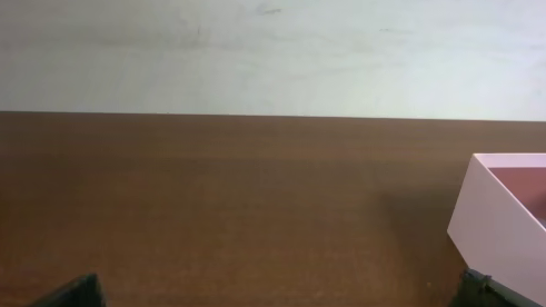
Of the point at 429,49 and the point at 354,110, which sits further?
the point at 354,110

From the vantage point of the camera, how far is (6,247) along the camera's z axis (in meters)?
0.349

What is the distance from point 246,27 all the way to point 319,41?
4.65 inches

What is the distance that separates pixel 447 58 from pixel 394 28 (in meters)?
0.103

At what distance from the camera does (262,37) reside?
579 mm

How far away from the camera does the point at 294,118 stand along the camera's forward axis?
0.625 meters

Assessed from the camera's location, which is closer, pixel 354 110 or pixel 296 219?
pixel 296 219

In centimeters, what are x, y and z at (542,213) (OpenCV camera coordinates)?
(27.3, 6.0, 35.4)

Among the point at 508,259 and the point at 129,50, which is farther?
the point at 129,50

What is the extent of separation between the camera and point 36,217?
39.0 cm

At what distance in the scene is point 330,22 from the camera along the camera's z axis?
564mm

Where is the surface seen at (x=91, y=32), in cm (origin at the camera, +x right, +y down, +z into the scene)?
(-28.7, -19.1, 58.0)

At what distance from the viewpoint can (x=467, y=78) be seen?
1.938 feet

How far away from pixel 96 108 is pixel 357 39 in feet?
1.513

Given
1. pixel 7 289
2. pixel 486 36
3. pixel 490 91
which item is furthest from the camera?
pixel 490 91

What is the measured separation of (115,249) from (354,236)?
23.5cm

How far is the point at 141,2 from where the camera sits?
0.559 meters

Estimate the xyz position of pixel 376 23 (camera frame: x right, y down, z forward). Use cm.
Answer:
(16.1, -20.1, 56.2)

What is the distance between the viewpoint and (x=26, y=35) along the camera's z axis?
23.04 inches

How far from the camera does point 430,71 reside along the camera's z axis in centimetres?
59.0

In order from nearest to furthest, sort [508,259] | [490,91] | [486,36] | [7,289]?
[508,259] < [7,289] < [486,36] < [490,91]

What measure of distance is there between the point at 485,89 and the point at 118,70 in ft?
2.016

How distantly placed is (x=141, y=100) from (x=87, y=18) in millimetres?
148
